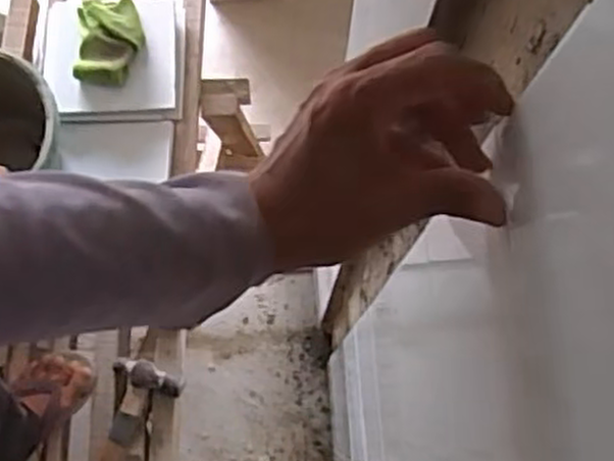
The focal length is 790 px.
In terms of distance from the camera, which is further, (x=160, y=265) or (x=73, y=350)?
(x=73, y=350)

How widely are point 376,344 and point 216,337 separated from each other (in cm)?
40.7

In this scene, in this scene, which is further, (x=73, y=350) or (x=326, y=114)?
(x=73, y=350)

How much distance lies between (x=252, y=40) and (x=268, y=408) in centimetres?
109.5

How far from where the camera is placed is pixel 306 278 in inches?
78.73

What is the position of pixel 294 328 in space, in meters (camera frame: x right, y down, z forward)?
(-0.032, 0.248, 1.996)

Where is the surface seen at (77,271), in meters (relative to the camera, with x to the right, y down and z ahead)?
(-0.096, 0.017, 0.329)

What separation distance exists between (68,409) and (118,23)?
59.7cm

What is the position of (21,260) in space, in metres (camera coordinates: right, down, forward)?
(-0.116, 0.012, 0.321)

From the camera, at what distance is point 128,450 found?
1.154 metres

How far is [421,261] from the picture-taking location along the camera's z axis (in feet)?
6.670

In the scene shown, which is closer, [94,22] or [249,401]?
[94,22]

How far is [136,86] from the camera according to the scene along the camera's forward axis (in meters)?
1.258

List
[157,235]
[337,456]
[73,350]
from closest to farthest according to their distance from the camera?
[157,235] < [73,350] < [337,456]

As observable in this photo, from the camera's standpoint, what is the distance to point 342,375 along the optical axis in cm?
197.8

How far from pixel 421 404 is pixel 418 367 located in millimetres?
95

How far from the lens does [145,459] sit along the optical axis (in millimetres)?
1181

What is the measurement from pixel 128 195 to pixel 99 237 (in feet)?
0.080

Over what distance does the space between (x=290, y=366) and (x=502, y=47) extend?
166.5 centimetres

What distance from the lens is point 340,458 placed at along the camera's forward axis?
6.353 ft

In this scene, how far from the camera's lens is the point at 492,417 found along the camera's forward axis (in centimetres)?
194.4

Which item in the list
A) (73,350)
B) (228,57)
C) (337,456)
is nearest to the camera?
(73,350)

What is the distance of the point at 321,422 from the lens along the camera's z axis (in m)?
1.972
